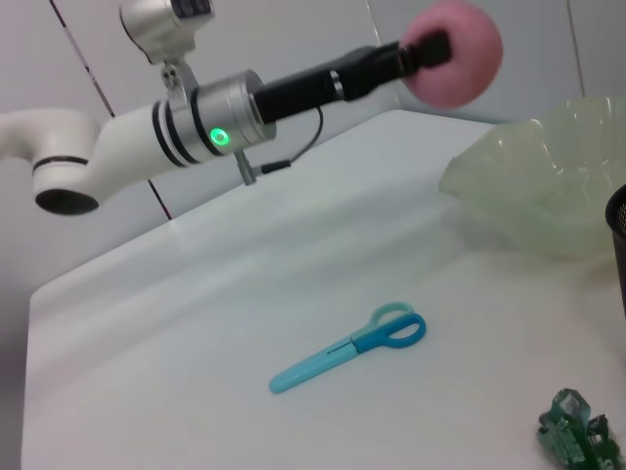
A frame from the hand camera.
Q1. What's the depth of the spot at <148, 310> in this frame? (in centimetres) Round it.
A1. 63 centimetres

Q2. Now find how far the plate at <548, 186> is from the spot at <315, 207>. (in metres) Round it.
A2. 0.27 metres

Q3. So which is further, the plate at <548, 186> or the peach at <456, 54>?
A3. the plate

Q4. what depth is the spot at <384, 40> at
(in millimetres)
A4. 890 millimetres

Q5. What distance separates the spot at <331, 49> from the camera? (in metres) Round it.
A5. 0.88 metres

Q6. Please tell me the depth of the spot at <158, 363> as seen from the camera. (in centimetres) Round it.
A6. 53 centimetres

